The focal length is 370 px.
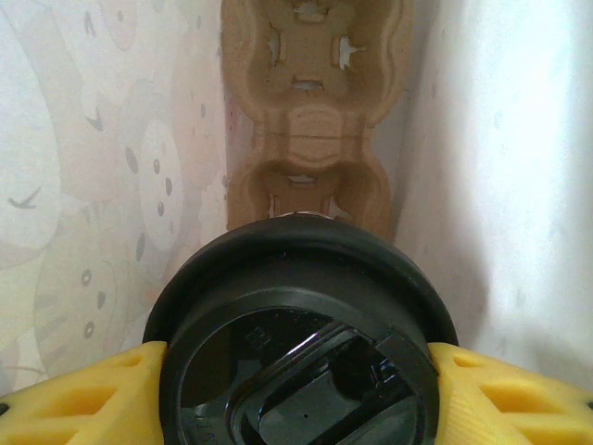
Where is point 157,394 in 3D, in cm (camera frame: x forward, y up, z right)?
(8.4, -3.9, -3.2)

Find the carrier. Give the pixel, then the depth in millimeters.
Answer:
(310,121), 217 millimeters

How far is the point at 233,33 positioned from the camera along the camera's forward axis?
194 millimetres

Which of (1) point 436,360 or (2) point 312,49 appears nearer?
(1) point 436,360

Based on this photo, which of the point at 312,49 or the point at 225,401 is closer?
the point at 225,401

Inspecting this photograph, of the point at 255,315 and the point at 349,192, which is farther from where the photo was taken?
the point at 349,192

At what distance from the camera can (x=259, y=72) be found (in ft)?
0.690

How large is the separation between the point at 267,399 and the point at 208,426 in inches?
0.64

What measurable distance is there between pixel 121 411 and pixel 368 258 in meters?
0.061

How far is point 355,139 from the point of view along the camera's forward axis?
22.0cm

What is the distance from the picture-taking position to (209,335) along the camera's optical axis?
7.7 centimetres

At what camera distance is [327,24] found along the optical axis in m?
0.216

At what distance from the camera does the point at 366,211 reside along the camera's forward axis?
23.7 centimetres

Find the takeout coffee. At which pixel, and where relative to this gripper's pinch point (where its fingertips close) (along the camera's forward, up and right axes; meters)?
(296,362), offset (-0.013, 0.005, -0.001)

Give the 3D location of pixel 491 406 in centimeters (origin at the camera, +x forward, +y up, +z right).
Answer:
(6.3, -3.2, 3.4)

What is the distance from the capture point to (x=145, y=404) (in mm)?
78

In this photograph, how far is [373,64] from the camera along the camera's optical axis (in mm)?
205

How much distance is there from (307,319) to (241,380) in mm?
22

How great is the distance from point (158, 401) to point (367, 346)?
51mm
